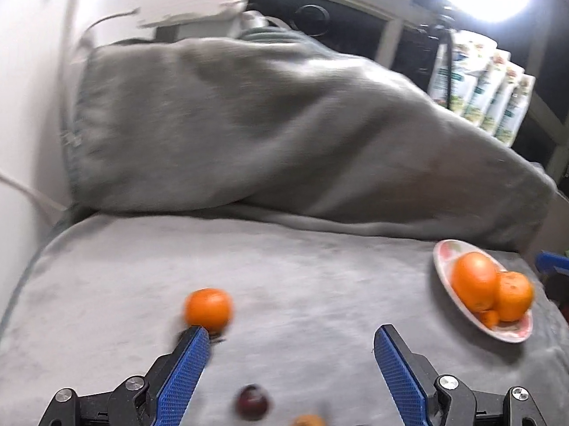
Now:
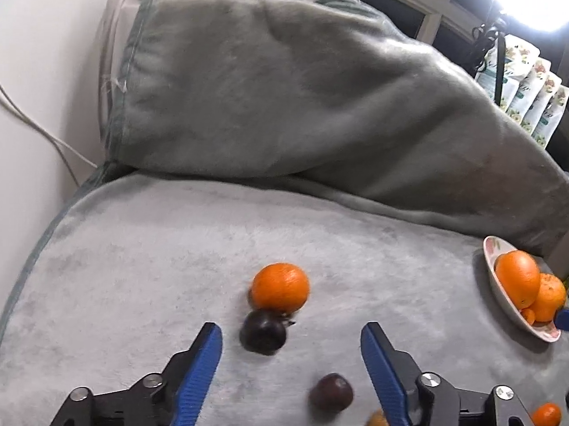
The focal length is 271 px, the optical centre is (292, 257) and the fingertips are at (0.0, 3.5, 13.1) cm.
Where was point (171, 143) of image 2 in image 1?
[123, 185]
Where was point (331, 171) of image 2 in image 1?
[274, 194]
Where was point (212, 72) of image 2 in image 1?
[151, 118]
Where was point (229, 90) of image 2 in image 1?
[167, 132]
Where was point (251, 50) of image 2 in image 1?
[181, 93]
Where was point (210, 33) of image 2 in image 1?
[146, 82]
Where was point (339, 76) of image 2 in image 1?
[262, 106]
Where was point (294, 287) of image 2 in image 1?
[215, 310]
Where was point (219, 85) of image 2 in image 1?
[158, 129]
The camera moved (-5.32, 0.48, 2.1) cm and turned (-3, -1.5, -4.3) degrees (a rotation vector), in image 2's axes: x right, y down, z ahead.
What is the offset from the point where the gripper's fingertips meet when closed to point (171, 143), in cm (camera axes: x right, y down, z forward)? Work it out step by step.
In image 1: (123, 185)
Lens distortion: too large to triangulate
Estimated depth ≈ 21.9 cm
Right of the camera ≈ -11.3 cm
Down from the camera ≈ -10.8 cm
From the fingertips = (right, down, depth) − fingertips = (-11.3, -10.8, 21.9) − (0.0, 3.5, 13.1) = (-11.3, -14.3, 8.8) cm
Would the fingertips close on that exact spot? no
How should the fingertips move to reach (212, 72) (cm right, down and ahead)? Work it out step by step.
In image 1: (151, 118)
Lens distortion: too large to triangulate
Estimated depth ≈ 19.2 cm
Right of the camera ≈ -7.1 cm
Down from the camera ≈ -16.5 cm
From the fingertips = (right, down, depth) − fingertips = (-7.1, -16.5, 19.2) − (0.0, 3.5, 13.1) = (-7.1, -20.0, 6.1) cm
Would the fingertips close on that exact spot? no
